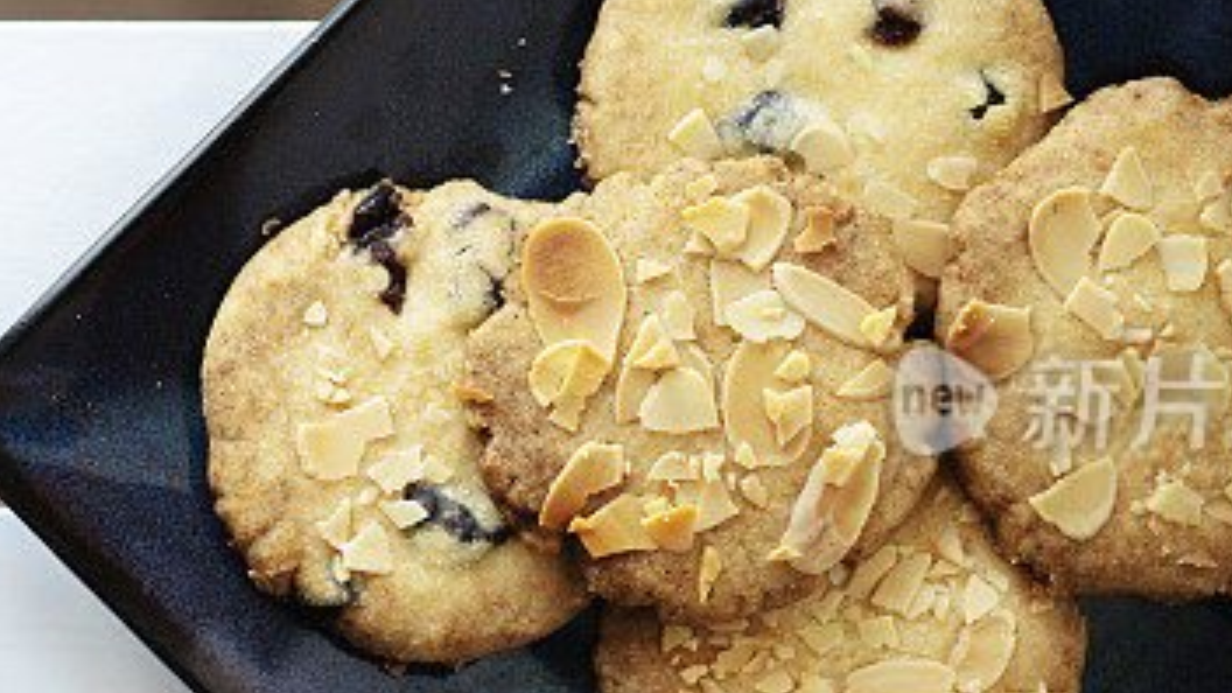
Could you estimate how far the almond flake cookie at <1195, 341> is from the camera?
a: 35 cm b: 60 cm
a
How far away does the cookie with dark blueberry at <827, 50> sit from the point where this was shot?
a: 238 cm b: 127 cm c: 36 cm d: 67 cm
c
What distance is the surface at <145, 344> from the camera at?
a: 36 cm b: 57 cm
a
